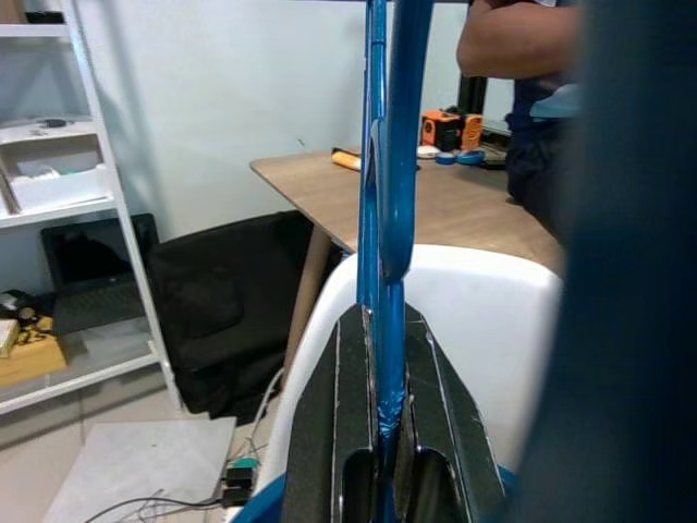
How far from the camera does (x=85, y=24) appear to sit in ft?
3.35

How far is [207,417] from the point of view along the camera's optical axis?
3.833 feet

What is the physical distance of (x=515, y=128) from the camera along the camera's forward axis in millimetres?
779

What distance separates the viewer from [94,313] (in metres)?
1.04

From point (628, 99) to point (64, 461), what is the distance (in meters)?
1.32

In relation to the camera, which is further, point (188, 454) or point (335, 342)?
point (188, 454)

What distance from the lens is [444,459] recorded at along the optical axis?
67 millimetres

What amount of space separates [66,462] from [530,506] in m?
1.28

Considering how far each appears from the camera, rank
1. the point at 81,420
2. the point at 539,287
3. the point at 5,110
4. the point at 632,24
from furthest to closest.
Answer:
the point at 81,420, the point at 5,110, the point at 539,287, the point at 632,24

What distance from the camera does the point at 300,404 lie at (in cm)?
7.1

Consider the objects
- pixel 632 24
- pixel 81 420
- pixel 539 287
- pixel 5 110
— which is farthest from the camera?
pixel 81 420

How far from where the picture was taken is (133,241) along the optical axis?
988 millimetres

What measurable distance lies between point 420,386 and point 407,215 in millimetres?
29

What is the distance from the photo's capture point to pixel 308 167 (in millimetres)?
932

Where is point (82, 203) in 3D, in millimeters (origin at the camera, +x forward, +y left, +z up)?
(935, 574, 125)

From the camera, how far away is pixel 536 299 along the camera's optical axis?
17.09 inches

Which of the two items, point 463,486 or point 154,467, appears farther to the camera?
point 154,467

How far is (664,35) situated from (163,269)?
1.09 meters

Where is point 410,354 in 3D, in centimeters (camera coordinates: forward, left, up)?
(8.0, -1.0, -1.7)

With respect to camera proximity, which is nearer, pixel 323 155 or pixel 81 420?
pixel 323 155

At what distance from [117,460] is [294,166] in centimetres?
81.7

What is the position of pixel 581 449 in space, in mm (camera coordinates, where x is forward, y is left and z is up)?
(65, -34, -28)

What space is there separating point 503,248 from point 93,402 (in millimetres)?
1165
